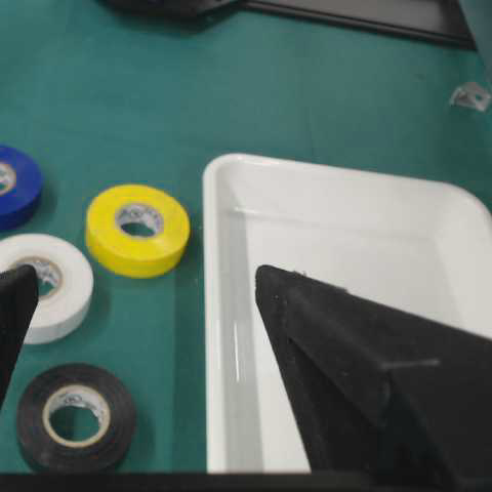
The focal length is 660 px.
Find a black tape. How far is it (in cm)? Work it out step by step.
Pixel: (46, 455)
Endpoints: (17, 418), (135, 418)
Span in the image = 135 - 17 = 118 px
Real span ≈ 6.3 cm
Distance from the camera = focal length * real span / span in the image = 660 * 6.3 / 118 = 35.2 cm
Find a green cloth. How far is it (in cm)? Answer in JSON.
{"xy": [115, 97], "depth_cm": 58.0}
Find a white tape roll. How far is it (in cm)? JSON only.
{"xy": [63, 267], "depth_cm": 42.8}
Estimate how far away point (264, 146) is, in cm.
57.2
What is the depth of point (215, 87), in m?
0.617
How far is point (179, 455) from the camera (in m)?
0.375
